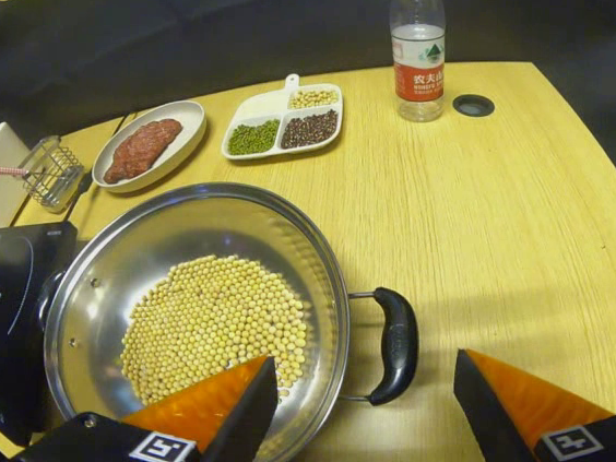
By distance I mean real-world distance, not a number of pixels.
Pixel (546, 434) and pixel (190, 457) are 9.7 centimeters apart.
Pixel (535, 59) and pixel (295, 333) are 56.8 centimeters apart.
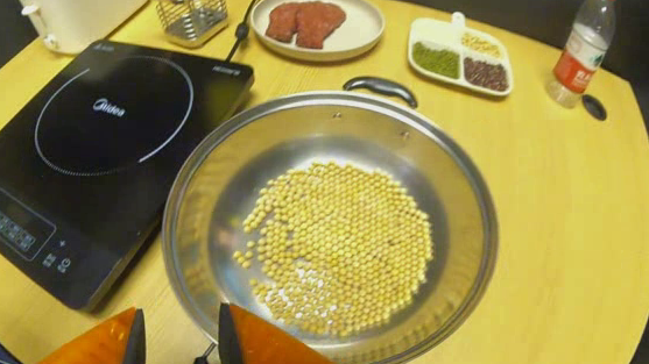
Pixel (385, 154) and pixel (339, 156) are 4.8 centimeters apart.
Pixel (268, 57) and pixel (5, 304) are 49.9 centimeters apart.
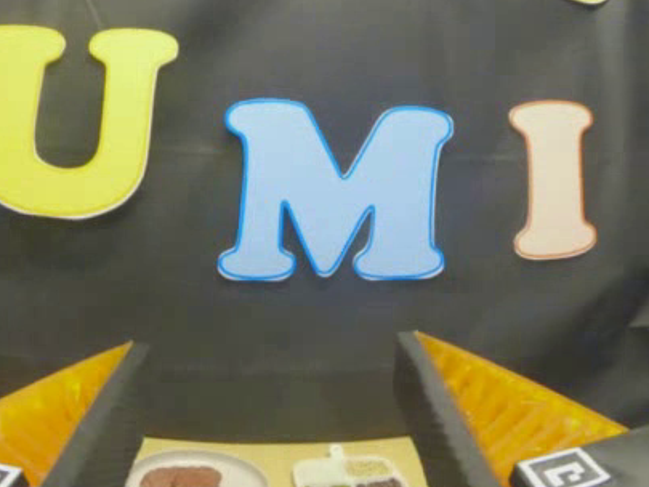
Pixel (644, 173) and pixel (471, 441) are 106.5 centimeters apart.
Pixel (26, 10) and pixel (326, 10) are 49.1 centimeters apart.
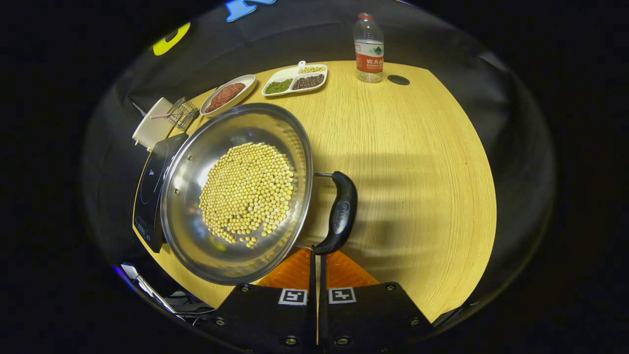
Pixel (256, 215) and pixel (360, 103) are 28.2 centimeters apart.
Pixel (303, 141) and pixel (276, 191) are 9.1 centimeters apart.
